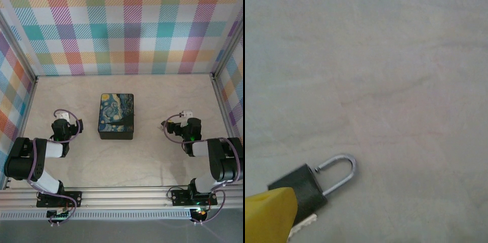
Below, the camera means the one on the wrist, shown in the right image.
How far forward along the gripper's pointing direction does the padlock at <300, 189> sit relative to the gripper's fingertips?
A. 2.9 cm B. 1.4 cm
A. 2.9 cm
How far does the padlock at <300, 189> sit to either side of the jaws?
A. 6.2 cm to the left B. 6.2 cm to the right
A. 6.2 cm to the left
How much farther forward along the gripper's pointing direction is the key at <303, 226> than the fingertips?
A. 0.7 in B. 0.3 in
A. 0.7 in
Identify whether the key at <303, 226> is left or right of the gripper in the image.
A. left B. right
A. left
